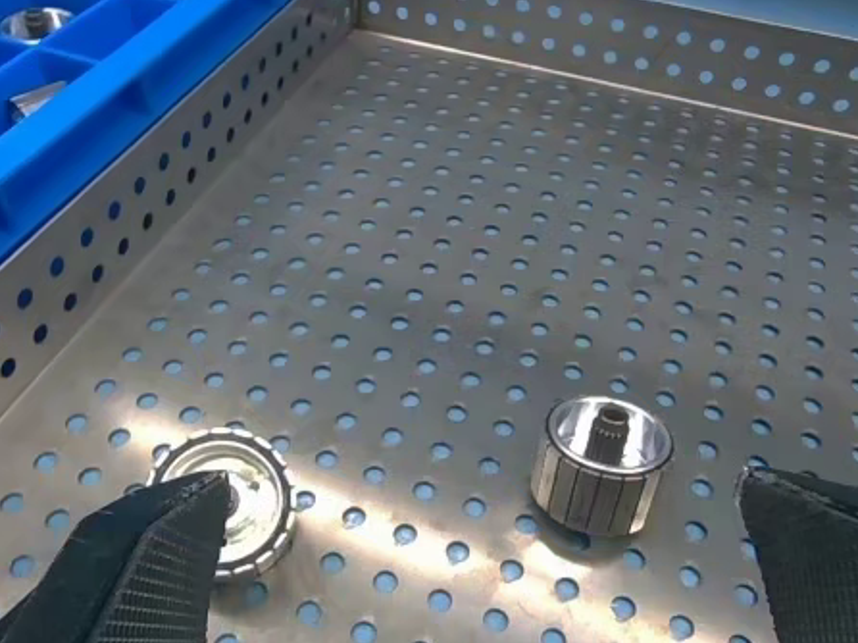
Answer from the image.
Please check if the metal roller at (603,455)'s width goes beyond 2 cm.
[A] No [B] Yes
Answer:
[B] Yes
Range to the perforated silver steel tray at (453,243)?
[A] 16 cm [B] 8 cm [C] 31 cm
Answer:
[C] 31 cm
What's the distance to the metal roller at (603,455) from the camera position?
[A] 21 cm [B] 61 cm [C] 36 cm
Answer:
[A] 21 cm
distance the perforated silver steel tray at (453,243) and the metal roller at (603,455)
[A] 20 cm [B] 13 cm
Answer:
[B] 13 cm
